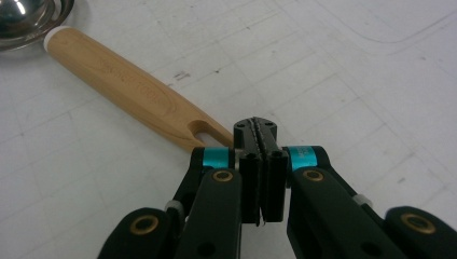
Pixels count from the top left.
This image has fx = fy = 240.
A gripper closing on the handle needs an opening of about 0.8 inches.
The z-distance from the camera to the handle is 4.5 inches.
